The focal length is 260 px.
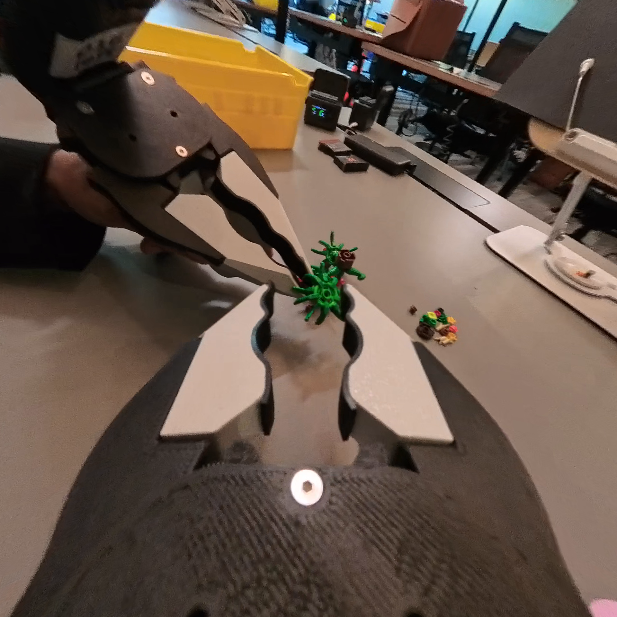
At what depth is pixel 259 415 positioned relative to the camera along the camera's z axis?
70mm

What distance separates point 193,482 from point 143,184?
145 mm

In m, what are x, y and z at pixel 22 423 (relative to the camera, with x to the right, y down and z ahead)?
(-0.153, 0.061, 0.139)

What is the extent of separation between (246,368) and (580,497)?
0.824 ft

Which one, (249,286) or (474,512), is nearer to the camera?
(474,512)

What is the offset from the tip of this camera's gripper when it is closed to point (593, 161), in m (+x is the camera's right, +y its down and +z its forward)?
(0.301, -0.141, 0.121)

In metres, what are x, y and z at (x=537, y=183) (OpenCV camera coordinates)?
(2.793, -1.525, 3.162)

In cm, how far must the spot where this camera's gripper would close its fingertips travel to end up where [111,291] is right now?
16.1

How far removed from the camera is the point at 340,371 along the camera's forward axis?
0.199 m

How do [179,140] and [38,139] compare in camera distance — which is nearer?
[179,140]

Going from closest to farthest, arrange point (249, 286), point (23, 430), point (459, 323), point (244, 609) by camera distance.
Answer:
1. point (244, 609)
2. point (23, 430)
3. point (249, 286)
4. point (459, 323)

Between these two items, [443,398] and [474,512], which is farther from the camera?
[443,398]

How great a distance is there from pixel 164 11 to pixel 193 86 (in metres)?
0.920

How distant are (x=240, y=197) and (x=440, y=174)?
1.800 ft

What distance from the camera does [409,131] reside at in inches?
137.00

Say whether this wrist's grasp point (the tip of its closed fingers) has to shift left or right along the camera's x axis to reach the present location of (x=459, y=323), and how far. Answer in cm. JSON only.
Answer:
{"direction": "right", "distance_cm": 15.4}

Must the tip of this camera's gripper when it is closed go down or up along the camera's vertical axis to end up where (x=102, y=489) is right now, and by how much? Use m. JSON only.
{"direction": "down", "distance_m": 0.051}

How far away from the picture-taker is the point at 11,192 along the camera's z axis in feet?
0.568

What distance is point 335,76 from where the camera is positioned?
551 mm

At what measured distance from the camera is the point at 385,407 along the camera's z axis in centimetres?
6.9

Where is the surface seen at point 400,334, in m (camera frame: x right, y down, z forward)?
(0.034, 0.010, 0.095)

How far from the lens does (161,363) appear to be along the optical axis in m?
0.174

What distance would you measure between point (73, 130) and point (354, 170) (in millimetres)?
422

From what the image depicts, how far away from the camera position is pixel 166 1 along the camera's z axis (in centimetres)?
101.8

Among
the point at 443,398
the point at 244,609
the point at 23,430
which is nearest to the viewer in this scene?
the point at 244,609

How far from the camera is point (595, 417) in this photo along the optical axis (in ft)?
0.731

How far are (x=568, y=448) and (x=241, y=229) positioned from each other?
11.72 inches
